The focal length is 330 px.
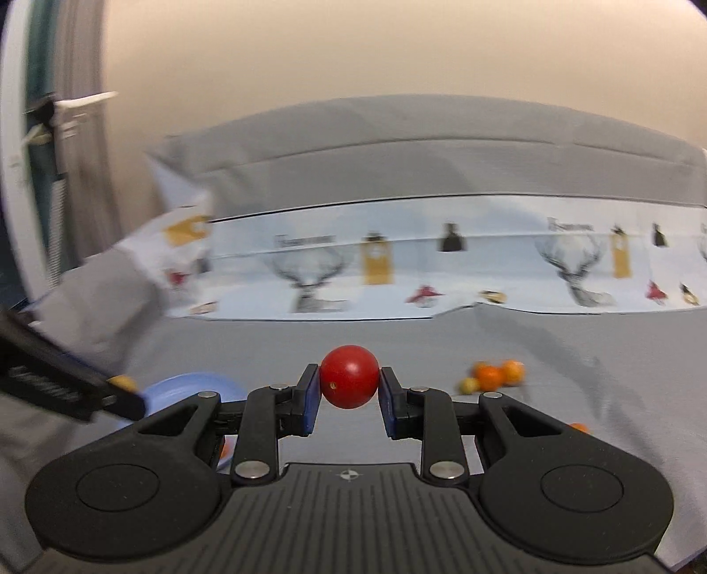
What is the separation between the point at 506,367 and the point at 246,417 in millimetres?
422

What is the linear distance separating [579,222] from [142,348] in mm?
952

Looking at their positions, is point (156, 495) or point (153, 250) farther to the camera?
point (153, 250)

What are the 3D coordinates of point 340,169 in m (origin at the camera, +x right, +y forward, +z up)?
(-0.021, 0.667, 0.268)

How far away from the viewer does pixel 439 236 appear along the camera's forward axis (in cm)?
66.9

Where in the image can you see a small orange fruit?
[578,426]

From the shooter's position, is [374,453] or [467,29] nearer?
[374,453]

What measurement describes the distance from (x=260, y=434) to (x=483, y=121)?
2.397 feet

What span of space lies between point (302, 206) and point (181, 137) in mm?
402

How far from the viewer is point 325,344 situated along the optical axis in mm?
550

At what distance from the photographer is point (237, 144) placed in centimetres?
68.4

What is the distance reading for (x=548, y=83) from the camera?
617 mm

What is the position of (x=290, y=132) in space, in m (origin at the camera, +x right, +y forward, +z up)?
(-0.135, 0.663, 0.364)

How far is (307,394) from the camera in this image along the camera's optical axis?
10.8 centimetres

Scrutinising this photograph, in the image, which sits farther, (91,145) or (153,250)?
(91,145)

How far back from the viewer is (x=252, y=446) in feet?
0.216

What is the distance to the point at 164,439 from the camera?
0.206 feet

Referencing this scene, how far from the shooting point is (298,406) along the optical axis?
98mm

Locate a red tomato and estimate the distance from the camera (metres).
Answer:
(349,376), 0.127 metres
